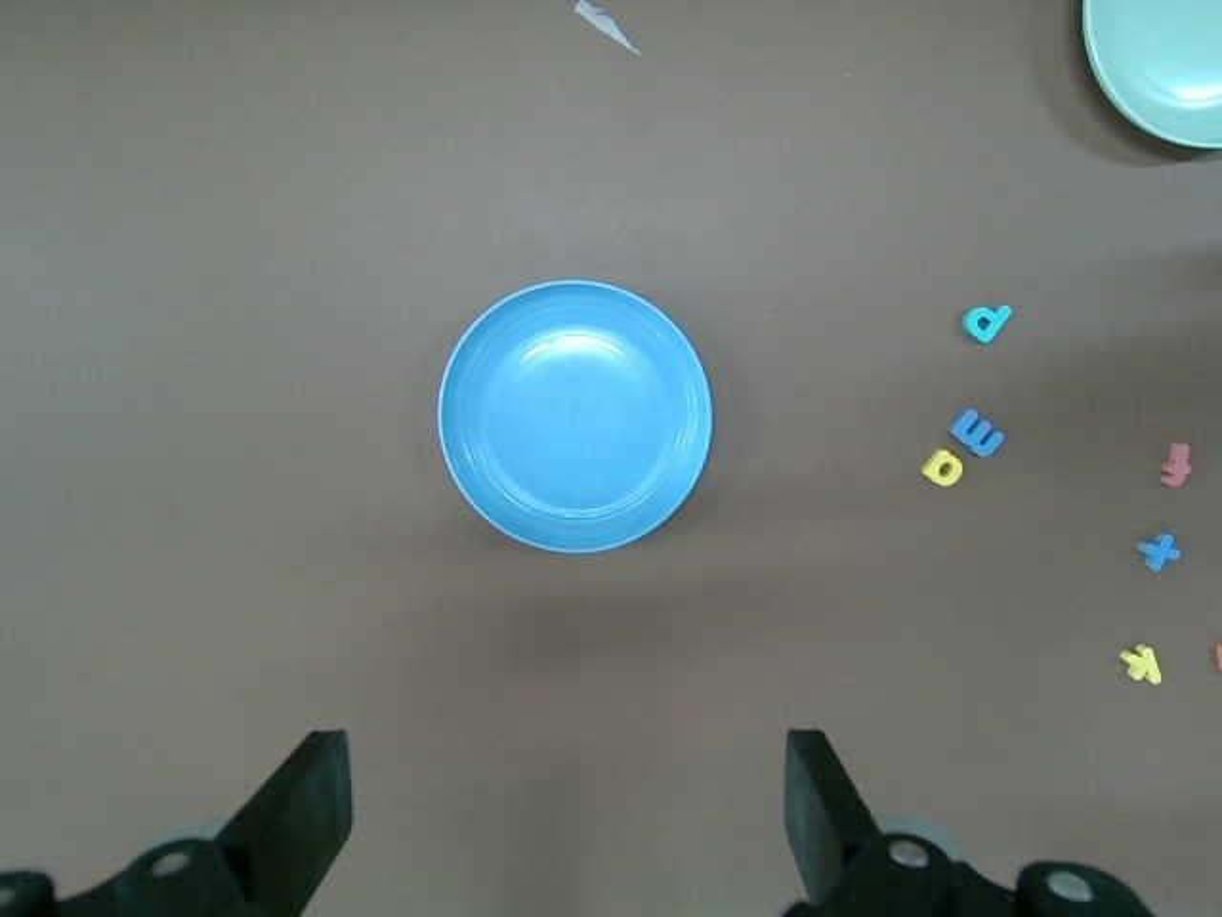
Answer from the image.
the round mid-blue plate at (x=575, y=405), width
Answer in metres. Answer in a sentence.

Width-wise, the round mid-blue plate at (x=575, y=405) comes in at 0.196 metres.

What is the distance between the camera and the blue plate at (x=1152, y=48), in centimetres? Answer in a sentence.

Along the camera's viewing axis, the blue plate at (x=1152, y=48) is 51.2 centimetres out.

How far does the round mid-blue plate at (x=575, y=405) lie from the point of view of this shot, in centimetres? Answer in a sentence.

Measured from the camera, the round mid-blue plate at (x=575, y=405) is 55.1 centimetres away.

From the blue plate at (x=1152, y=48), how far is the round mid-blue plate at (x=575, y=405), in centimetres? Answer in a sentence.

A straight line from the blue plate at (x=1152, y=48) to the round mid-blue plate at (x=575, y=405) would be 47.3 centimetres long.

